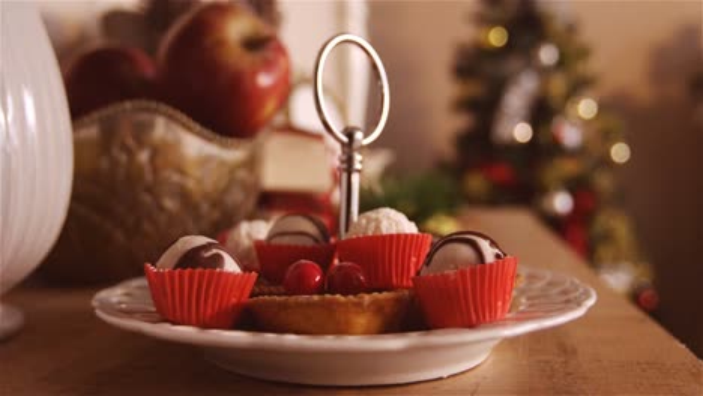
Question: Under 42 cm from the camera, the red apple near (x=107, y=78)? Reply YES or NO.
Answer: NO.

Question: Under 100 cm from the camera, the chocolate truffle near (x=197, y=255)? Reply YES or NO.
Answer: YES.

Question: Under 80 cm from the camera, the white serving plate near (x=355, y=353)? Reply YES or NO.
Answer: YES.

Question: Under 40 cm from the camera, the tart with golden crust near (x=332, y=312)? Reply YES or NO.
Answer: NO.

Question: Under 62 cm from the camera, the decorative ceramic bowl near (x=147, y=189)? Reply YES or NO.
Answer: NO.

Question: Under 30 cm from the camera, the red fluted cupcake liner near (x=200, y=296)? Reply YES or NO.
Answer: NO.

